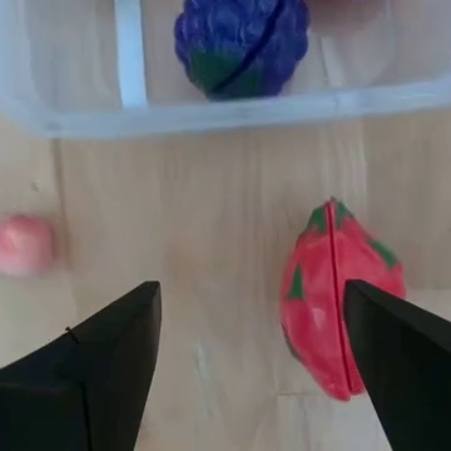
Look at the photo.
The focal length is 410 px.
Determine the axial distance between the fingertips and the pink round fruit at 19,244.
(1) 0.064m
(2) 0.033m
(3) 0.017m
1
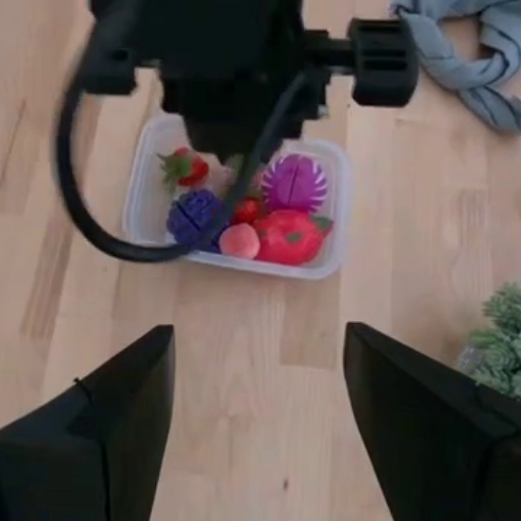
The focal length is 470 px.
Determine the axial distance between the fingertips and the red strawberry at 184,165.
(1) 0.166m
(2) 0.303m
2
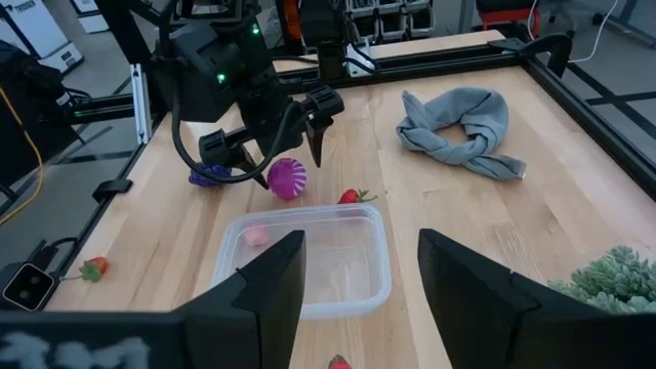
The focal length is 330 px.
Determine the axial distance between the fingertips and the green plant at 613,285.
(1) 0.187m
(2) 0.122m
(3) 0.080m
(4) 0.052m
3
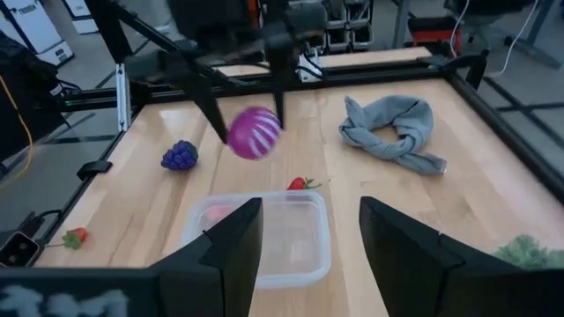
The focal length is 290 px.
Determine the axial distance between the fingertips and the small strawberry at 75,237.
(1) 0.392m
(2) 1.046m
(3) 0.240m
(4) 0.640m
3
